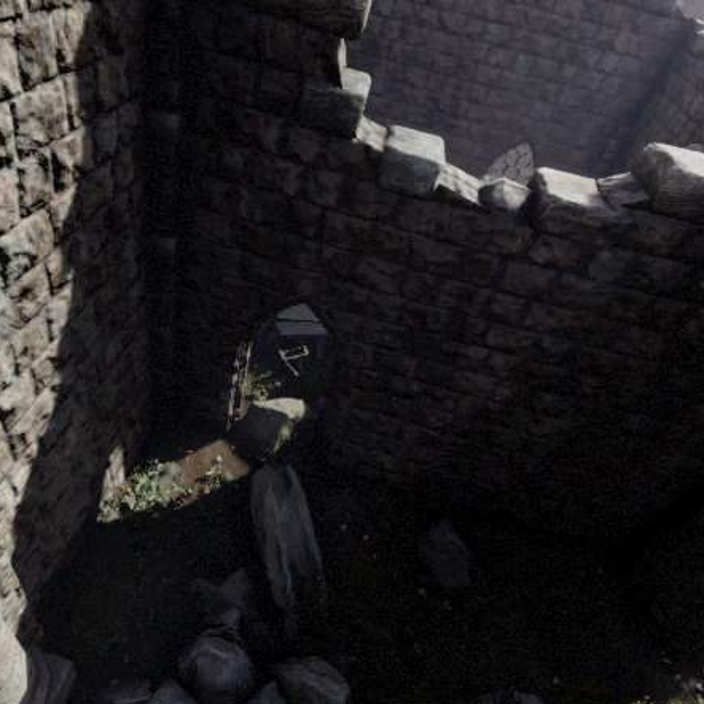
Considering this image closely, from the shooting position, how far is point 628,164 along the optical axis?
523 inches

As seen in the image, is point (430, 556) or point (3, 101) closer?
point (3, 101)

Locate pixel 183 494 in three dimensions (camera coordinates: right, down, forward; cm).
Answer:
(-291, 241, 869)

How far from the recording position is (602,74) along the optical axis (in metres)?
12.9

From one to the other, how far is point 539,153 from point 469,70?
10.1 feet

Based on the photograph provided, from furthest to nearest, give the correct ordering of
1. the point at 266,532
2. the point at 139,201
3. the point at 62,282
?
the point at 266,532 > the point at 139,201 > the point at 62,282

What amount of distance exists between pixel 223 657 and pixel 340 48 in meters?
7.47

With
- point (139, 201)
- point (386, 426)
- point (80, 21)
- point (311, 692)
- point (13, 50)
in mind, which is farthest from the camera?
point (386, 426)

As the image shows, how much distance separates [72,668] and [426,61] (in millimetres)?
14271

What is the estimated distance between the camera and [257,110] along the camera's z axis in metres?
5.43

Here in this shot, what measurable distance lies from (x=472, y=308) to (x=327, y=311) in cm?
194

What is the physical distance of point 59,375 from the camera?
5.10 m

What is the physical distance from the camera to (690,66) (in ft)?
38.4

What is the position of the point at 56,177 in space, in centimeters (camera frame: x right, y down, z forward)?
(-252, -148, 397)

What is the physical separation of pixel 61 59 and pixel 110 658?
6952 millimetres

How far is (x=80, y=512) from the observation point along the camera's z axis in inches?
271

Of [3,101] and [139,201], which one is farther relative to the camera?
[139,201]

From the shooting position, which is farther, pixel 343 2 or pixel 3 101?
pixel 343 2

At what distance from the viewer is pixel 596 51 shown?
41.2ft

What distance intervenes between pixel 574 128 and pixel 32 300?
46.2 ft

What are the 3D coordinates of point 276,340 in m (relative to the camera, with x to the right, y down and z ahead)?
(-1.70, -0.29, 11.05)

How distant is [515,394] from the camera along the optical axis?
25.6 feet

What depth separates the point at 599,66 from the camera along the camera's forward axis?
12.8m
